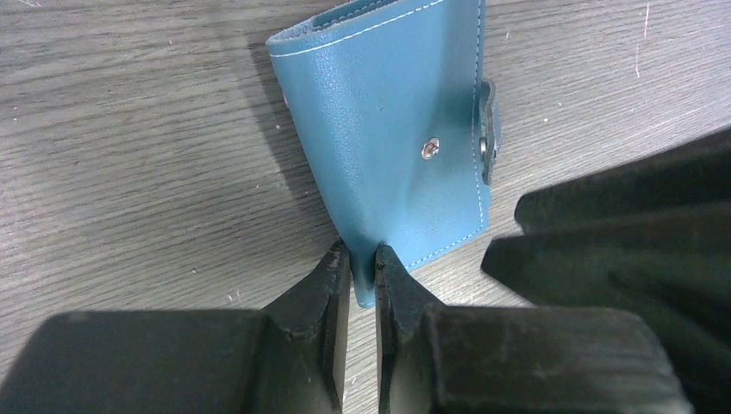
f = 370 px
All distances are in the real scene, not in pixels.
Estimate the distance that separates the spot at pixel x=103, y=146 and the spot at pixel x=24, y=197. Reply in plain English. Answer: The spot at pixel x=103, y=146 and the spot at pixel x=24, y=197 sit about 2.3 centimeters from each other.
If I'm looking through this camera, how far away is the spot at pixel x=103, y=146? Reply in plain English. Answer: Along the camera's viewing axis, the spot at pixel x=103, y=146 is 10.2 centimeters out.
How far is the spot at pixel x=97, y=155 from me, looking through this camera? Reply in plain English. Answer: In camera coordinates, the spot at pixel x=97, y=155 has a depth of 10.2 centimeters.
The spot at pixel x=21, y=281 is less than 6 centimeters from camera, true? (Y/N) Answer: N
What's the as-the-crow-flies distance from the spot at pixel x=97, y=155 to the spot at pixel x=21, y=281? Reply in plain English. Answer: The spot at pixel x=21, y=281 lies at a distance from the spot at pixel x=97, y=155 of about 4.1 centimeters.
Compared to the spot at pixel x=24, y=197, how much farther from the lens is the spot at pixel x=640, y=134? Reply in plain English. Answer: Along the viewing axis, the spot at pixel x=640, y=134 lies beyond the spot at pixel x=24, y=197 by 13.7 centimeters.
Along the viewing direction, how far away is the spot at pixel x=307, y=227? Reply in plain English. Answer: The camera's distance to the spot at pixel x=307, y=227 comes out to 14.1 centimeters.
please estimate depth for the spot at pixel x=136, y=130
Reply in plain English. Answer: From the viewpoint of this photo, the spot at pixel x=136, y=130 is 10.4 centimeters away.
